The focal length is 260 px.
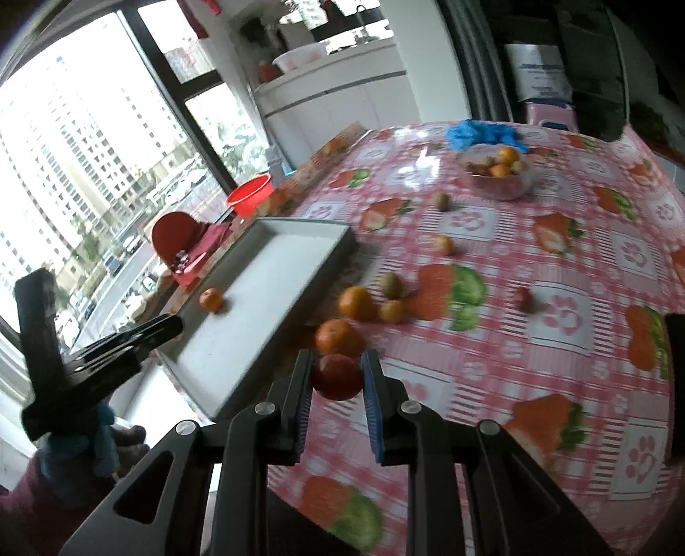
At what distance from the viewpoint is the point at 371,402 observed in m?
0.089

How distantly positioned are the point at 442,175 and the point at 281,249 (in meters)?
0.306

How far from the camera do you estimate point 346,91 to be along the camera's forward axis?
1.255m

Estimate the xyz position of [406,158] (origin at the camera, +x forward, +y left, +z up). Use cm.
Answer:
(48.8, -14.9, 28.3)

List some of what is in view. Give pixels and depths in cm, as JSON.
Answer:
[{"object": "red fruit", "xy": [336, 377], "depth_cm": 11.3}]

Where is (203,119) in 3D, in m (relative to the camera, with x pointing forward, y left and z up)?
(1.447, 0.973, 1.269)

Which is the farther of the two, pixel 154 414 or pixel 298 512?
pixel 154 414

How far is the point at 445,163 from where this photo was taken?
422 millimetres

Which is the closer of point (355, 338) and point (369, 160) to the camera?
point (355, 338)

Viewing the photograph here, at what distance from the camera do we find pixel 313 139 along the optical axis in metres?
1.663

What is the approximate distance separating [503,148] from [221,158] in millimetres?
1939

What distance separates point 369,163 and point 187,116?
62.12 inches

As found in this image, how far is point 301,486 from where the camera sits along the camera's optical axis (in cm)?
18.4

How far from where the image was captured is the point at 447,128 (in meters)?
0.524

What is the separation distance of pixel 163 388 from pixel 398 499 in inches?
57.87

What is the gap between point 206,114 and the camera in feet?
4.777

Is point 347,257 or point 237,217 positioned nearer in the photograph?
point 347,257

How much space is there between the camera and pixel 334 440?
0.206 m
